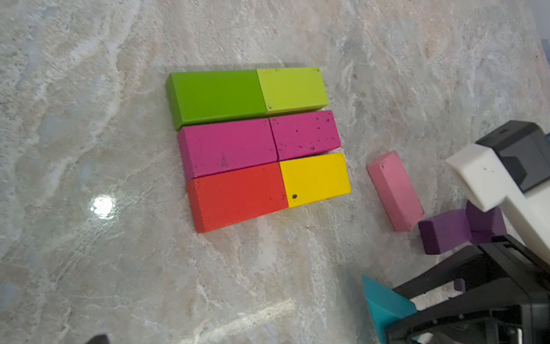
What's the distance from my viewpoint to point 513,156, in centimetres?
That's 17.9 centimetres.
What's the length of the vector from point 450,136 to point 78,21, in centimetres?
About 36.0 centimetres, straight-line.
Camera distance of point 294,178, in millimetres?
Depth: 223 millimetres.
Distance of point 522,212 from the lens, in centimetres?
About 18.1 centimetres from the camera.
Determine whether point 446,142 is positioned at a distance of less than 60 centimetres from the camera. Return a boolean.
true
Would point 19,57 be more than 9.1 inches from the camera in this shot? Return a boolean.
false
